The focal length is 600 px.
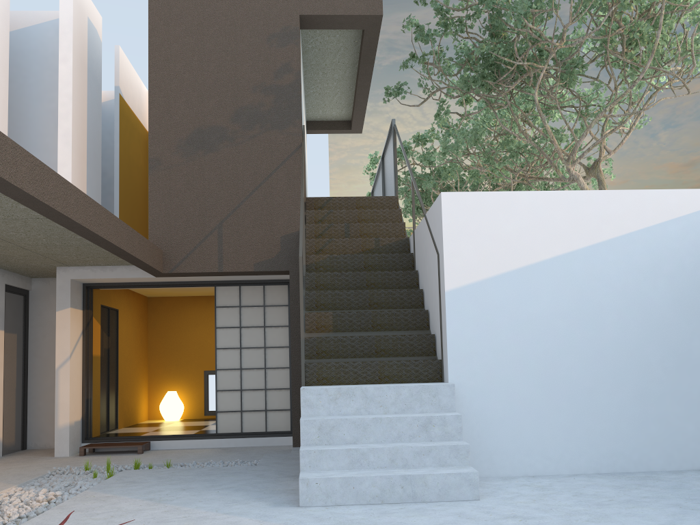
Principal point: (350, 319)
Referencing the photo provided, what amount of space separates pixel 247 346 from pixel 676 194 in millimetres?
4918

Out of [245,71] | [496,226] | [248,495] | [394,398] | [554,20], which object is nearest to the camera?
[248,495]

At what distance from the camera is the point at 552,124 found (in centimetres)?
1832

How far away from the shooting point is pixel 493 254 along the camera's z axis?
4.79 meters

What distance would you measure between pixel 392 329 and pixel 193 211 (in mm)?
2911

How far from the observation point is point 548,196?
4.85 meters

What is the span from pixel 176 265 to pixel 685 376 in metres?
5.14

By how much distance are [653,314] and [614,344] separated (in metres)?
0.40

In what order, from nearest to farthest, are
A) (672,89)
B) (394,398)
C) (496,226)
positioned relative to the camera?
(394,398) → (496,226) → (672,89)

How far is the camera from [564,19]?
1839cm

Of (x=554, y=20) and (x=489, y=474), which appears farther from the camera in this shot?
(x=554, y=20)

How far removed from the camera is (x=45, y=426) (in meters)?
7.67

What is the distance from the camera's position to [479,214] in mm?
4808

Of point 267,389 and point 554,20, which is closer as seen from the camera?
point 267,389

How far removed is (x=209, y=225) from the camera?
22.4 ft

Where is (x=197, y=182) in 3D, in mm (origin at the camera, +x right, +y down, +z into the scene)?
(-1740, -1556, 6872)

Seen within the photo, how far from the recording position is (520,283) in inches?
188

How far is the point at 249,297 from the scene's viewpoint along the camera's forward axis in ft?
24.9

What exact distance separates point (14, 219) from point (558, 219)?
4.37 metres

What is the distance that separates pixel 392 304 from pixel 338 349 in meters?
0.85

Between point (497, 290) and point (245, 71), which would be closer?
point (497, 290)

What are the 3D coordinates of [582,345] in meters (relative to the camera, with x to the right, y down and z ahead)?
(1.83, 0.21, 4.76)

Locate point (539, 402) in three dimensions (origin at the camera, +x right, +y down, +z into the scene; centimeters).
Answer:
(148, 65, 471)
